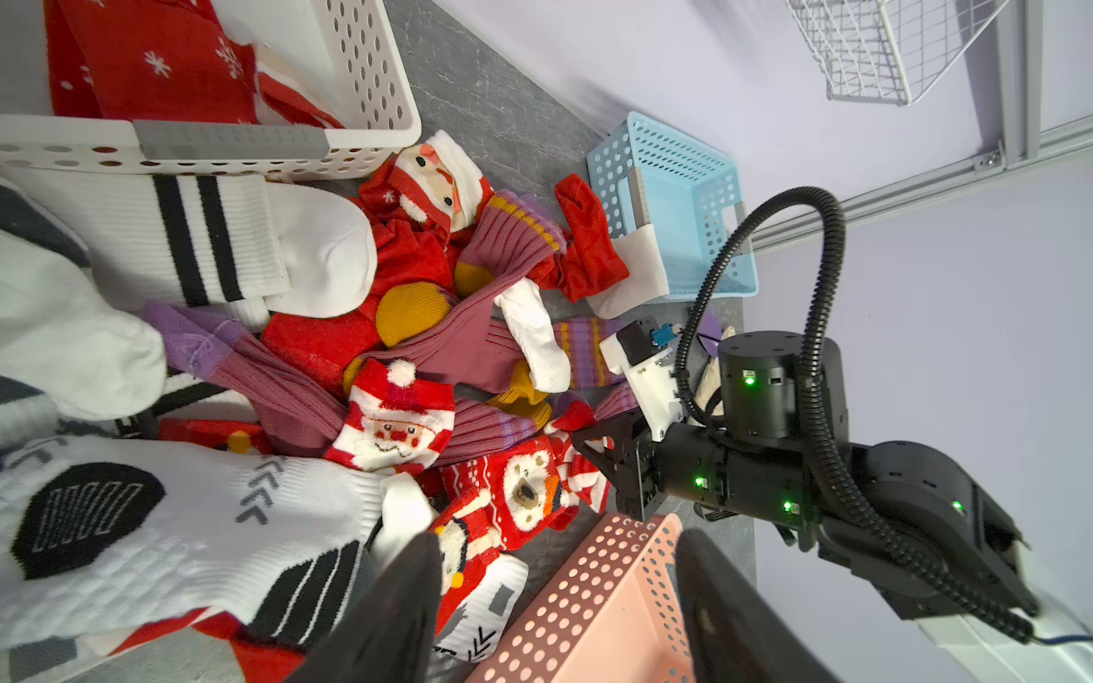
> To give the white snowflake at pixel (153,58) more sideways clearance from the Santa sock at pixel (396,432), which way should the white snowflake be slid in the image, right or left?
A) left B) right
A)
> If the frame were rotated by two half-turns, where would the Santa sock at pixel (396,432) sit relative to the white snowflake, left or right?
A) right B) left
A)
